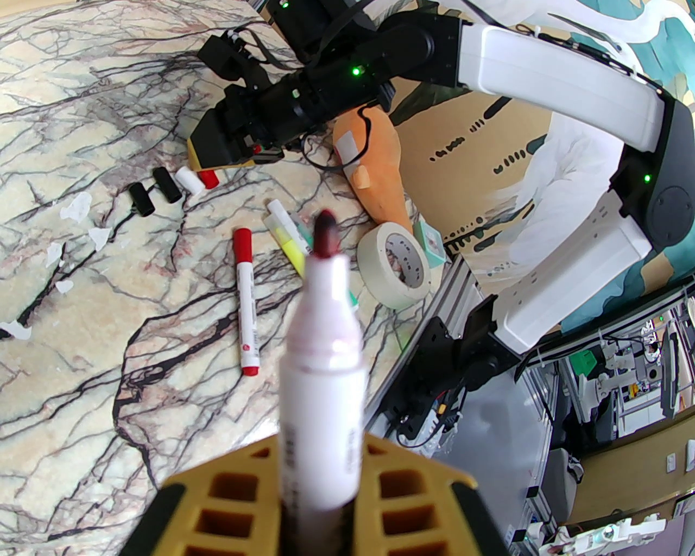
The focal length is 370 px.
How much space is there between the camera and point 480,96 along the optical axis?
53.8cm

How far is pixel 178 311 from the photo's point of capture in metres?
0.293

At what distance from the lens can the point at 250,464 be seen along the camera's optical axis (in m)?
0.070

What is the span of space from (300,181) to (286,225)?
3.77 inches

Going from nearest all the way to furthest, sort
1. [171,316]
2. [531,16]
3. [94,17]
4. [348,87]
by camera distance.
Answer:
[348,87] → [171,316] → [94,17] → [531,16]

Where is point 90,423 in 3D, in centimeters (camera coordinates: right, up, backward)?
(-16.6, -11.5, -20.7)

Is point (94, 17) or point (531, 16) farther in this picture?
point (531, 16)

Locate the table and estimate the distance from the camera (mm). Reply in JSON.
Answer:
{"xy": [81, 326], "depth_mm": 232}

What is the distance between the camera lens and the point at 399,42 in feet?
0.697

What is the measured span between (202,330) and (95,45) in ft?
1.281

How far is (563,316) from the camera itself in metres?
0.301

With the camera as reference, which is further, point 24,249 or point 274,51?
point 274,51

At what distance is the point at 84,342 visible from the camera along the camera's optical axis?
0.229 meters

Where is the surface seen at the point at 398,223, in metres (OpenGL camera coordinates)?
(0.114, 0.060, -0.499)

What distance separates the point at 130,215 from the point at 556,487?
2888 mm

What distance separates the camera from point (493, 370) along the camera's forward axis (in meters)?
0.360

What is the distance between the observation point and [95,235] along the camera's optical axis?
0.875 feet

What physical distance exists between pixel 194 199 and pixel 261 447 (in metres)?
0.312
